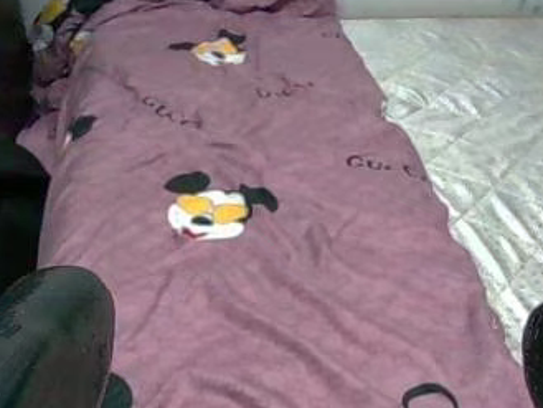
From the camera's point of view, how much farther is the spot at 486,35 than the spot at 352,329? about 77.5 cm
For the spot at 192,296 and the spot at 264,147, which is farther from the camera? the spot at 264,147
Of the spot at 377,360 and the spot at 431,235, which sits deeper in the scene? the spot at 431,235
